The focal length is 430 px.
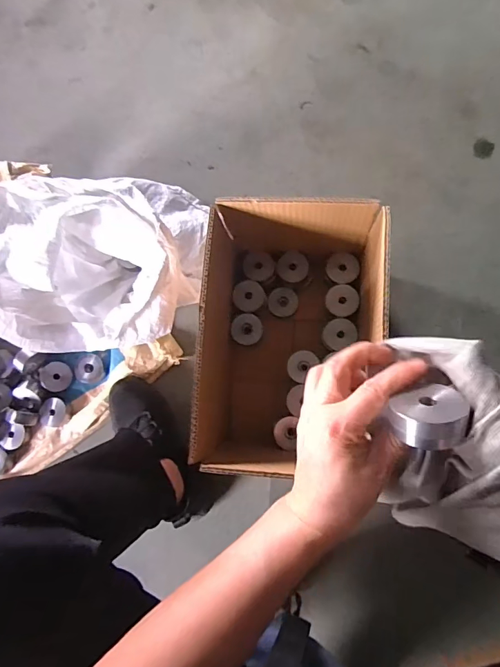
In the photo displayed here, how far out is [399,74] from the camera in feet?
2.432

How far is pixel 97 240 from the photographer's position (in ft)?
1.840

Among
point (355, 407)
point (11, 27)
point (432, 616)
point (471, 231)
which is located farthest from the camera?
point (11, 27)

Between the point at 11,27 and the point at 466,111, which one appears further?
the point at 11,27

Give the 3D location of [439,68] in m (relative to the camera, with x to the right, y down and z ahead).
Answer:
(0.330, -0.462, 0.741)

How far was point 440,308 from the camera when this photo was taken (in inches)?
26.53

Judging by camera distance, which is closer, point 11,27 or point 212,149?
point 212,149

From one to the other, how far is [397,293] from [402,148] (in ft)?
0.846

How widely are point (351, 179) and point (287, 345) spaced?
31.1 cm

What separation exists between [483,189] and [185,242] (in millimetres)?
504

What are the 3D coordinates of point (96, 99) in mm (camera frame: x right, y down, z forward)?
(-289, -441, 802)

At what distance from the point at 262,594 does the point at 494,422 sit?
0.595 feet

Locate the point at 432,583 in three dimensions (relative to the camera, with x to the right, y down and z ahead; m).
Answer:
(0.265, 0.362, 0.618)

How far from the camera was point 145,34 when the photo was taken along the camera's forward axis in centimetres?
80.5

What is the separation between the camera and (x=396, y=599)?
0.623 m

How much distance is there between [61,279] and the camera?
688 millimetres

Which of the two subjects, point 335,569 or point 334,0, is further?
point 334,0

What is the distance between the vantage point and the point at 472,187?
28.09 inches

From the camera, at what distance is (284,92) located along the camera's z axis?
2.505 ft

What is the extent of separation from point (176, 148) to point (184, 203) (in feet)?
0.411

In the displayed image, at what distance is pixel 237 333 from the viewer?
638mm

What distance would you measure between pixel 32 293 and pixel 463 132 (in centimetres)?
73.1

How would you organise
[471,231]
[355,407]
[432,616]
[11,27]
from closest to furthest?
[355,407]
[432,616]
[471,231]
[11,27]
